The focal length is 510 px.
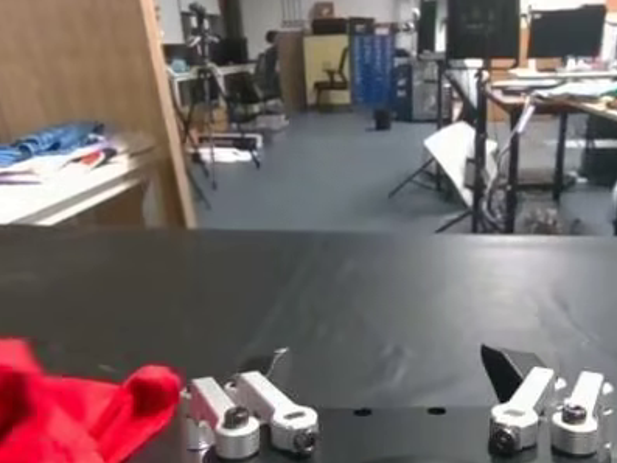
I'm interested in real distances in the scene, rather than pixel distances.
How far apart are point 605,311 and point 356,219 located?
2680 mm

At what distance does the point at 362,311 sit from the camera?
46.5 cm

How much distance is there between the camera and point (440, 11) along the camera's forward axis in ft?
8.94

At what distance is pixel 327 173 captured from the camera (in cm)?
413.4

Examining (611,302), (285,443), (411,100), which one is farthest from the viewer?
(411,100)

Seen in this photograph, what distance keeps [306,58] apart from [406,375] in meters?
6.92

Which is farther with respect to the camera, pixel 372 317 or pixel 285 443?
pixel 372 317

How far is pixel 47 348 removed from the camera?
1.507 feet

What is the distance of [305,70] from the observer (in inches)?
273.70

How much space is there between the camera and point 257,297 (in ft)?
1.68

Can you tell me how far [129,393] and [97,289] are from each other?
0.24 metres

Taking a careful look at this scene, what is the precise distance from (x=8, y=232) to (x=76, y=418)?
0.51 meters

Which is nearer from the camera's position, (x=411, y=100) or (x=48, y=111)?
(x=48, y=111)

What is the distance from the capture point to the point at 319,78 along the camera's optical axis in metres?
6.93

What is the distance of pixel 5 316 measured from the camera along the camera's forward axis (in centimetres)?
52.2

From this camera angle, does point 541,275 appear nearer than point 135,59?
Yes

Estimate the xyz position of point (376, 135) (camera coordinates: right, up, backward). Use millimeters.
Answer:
(738, 1016, -5417)

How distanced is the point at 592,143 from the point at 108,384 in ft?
12.54

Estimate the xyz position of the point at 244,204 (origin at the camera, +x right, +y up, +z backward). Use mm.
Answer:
(-422, 184, -3556)

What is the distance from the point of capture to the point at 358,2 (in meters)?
6.59

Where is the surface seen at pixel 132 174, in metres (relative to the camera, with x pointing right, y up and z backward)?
(-0.395, 0.129, -1.215)

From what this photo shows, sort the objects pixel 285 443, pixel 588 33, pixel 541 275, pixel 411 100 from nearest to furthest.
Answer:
pixel 285 443 < pixel 541 275 < pixel 588 33 < pixel 411 100

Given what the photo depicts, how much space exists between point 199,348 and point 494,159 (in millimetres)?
3084
